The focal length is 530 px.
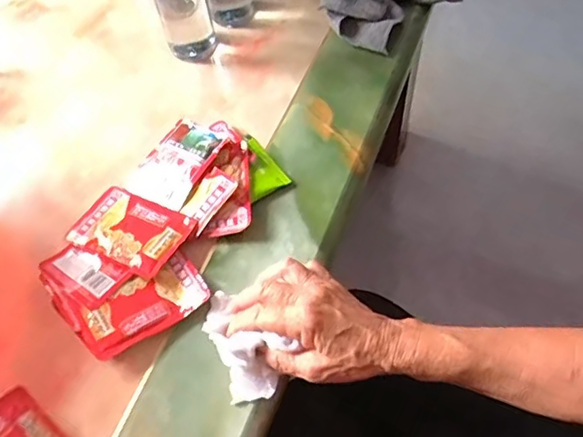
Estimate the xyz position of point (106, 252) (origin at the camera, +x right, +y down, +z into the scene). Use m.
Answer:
(-0.159, 0.030, 0.471)

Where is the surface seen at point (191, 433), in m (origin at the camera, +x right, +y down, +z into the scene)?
(-0.075, 0.163, 0.411)

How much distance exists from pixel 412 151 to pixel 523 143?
0.45m

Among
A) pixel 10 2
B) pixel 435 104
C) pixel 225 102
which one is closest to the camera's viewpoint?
pixel 225 102

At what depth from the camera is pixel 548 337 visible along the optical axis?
375 millimetres

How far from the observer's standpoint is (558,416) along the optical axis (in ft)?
1.21

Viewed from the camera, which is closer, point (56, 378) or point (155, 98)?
point (56, 378)

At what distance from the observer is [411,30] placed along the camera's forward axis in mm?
620

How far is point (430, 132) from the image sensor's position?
4.691 ft

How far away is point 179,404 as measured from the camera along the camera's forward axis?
0.42m

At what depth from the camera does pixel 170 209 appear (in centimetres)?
49.7

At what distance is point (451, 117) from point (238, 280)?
1065 mm

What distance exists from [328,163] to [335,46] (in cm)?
16.8

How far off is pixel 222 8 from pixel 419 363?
476 millimetres

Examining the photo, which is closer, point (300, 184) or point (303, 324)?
point (303, 324)

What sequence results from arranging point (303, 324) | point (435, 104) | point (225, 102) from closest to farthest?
point (303, 324) < point (225, 102) < point (435, 104)

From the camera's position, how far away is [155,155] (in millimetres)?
532

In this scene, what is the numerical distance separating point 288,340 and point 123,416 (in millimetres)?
142

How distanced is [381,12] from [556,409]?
44.8cm

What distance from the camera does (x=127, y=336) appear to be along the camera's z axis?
1.417ft

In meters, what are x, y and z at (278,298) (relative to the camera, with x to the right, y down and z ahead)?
(-0.010, 0.062, 0.408)

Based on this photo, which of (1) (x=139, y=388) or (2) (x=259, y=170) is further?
(2) (x=259, y=170)

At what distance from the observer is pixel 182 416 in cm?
41.7
